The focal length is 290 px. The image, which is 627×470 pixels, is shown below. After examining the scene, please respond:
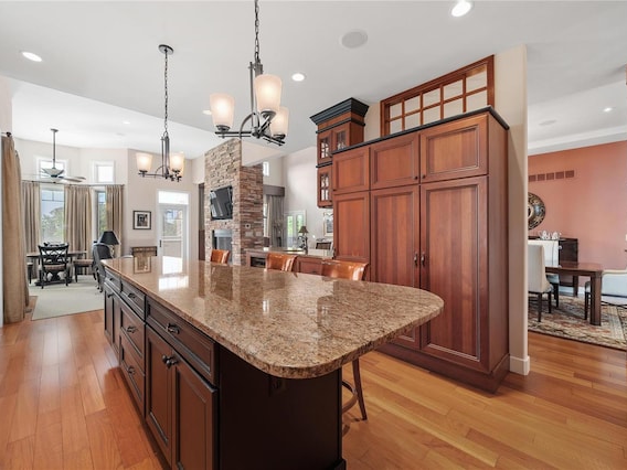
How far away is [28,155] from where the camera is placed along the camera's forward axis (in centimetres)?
694

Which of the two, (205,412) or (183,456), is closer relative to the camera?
(205,412)

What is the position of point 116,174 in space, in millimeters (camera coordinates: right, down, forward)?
(-5239, -1602, 7723)

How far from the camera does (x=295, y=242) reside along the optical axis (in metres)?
9.74

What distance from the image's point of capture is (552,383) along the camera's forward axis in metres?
2.26

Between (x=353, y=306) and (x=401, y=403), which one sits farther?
(x=401, y=403)

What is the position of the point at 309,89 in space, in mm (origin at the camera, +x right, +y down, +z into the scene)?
(-41, -1627, 3235)

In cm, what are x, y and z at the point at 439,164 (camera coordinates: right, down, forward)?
(104, -58, 236)

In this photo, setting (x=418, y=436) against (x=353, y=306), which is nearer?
(x=353, y=306)

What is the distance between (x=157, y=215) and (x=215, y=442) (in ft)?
27.3

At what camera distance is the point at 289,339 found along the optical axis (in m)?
0.79

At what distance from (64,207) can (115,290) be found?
694 centimetres

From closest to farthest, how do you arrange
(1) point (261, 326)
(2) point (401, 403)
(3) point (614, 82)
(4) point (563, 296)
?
(1) point (261, 326) → (2) point (401, 403) → (3) point (614, 82) → (4) point (563, 296)

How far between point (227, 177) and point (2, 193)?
352 centimetres

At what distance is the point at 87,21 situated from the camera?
218 centimetres

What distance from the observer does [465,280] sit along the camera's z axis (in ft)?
7.38

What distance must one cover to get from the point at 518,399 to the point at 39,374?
3.77 m

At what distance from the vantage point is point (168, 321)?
130 cm

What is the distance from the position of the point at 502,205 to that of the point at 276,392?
2.31 meters

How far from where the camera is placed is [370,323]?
94 cm

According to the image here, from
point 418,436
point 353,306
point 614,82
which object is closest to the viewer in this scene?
point 353,306

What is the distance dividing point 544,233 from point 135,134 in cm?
880

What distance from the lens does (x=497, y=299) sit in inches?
89.7
